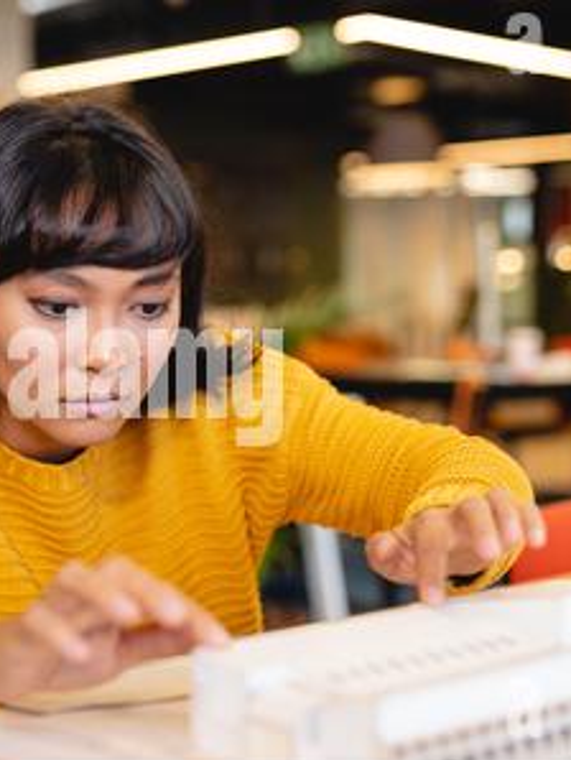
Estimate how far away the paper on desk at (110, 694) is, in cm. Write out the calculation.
Edges: (4, 705), (193, 672)
Physical span ~ 11.7 cm
Apparent span = sqrt((193 - 4)**2 + (705 - 672)**2) = 192 px
Focal length ~ 1420 px
Distance from the camera = focal length * physical span / apparent span = 1420 * 11.7 / 192 = 86.5 cm
